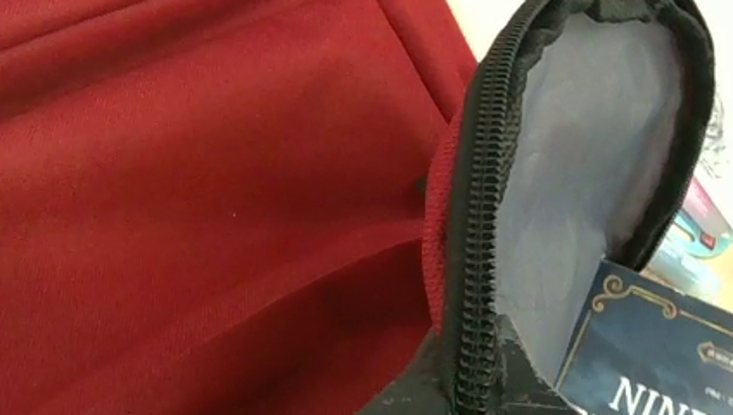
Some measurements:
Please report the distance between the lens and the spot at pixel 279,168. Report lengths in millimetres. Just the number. 327
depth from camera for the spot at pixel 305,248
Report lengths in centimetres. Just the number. 32.9
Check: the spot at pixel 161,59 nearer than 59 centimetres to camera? Yes.
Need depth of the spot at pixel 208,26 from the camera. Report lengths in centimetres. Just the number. 32.6
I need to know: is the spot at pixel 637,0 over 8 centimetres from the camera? Yes.
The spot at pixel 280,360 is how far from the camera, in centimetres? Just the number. 30.8
